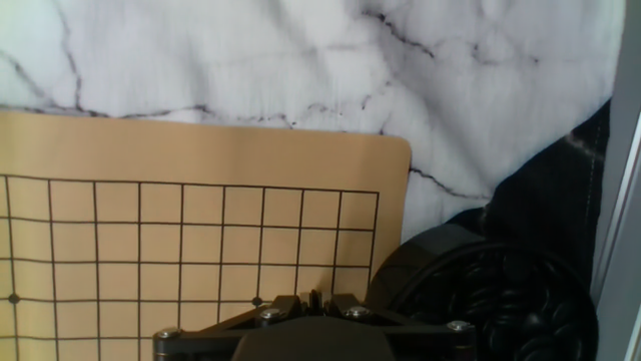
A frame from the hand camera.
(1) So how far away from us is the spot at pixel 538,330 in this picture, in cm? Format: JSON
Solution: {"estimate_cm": 25.7}
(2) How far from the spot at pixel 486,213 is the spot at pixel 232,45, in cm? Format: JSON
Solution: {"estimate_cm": 17.9}
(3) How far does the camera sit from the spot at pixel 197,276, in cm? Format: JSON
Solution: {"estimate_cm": 26.6}
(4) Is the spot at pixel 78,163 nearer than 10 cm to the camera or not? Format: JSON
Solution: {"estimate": false}
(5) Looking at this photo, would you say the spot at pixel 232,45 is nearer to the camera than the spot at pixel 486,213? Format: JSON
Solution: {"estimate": true}
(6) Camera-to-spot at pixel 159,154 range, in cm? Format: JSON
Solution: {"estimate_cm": 24.8}
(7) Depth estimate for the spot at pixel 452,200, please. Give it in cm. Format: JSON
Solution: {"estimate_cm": 27.6}
